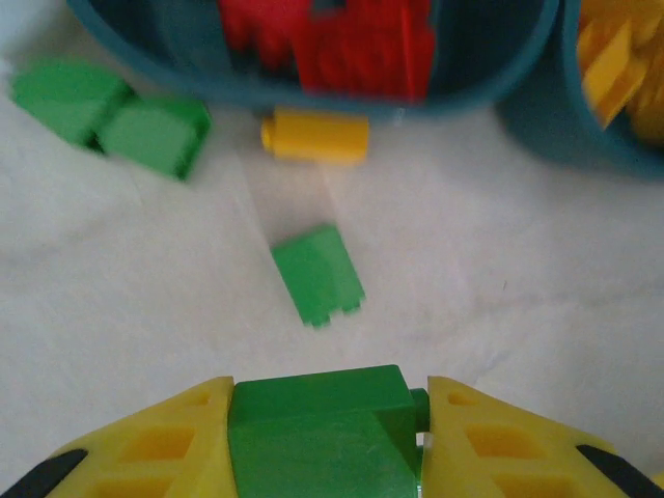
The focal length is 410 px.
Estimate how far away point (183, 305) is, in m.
0.193
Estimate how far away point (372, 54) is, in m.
0.147
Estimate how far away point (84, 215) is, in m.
0.183
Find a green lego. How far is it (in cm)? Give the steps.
Position in the image: (319, 275)
Edges: (302, 236), (335, 311)
Apparent span = √((335 − 302)² + (311 − 236)²) = 82 px
Physical span ≈ 3.8 cm
Distance = focal length × physical span / apparent span = 410 × 3.8 / 82 = 19.0 cm
